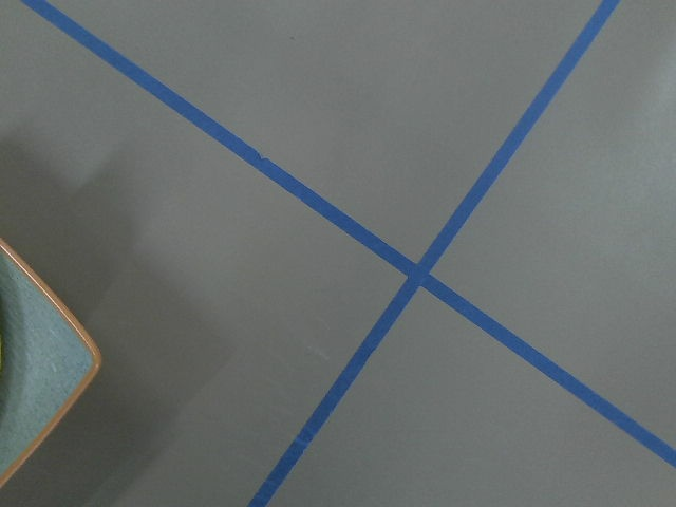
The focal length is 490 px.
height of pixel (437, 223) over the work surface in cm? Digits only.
0.0
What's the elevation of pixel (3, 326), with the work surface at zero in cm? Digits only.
4.3
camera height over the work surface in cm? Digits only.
33.4
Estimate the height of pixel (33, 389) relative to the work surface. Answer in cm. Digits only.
5.1
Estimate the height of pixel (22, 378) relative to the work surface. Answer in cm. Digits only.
4.7
